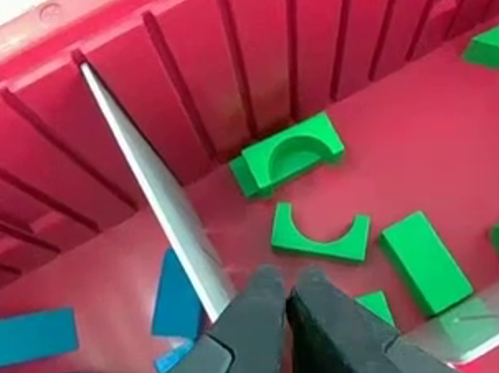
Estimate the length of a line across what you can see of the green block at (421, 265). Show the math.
Real span ≈ 3.3 cm
Edges: (403, 277), (447, 250)
Span in pixels = √((447 - 403)² + (277 - 250)²) = 52 px
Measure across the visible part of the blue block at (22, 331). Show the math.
Real span ≈ 3.1 cm
Edges: (19, 315), (28, 361)
Span in pixels = √((28 - 19)² + (361 - 315)²) = 47 px
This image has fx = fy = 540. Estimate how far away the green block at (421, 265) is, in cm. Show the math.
Depth = focal length × real span / span in pixels = 540 × 3.3 / 52 = 34.3 cm
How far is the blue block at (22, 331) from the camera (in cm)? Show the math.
Depth = focal length × real span / span in pixels = 540 × 3.1 / 47 = 35.6 cm
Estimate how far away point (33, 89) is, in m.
0.217
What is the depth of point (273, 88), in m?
0.323
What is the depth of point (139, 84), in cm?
25.0
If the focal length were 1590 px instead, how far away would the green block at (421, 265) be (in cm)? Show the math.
Depth = focal length × real span / span in pixels = 1590 × 3.3 / 52 = 100.9 cm
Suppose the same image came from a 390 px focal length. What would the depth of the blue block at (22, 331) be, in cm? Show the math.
Depth = focal length × real span / span in pixels = 390 × 3.1 / 47 = 25.7 cm
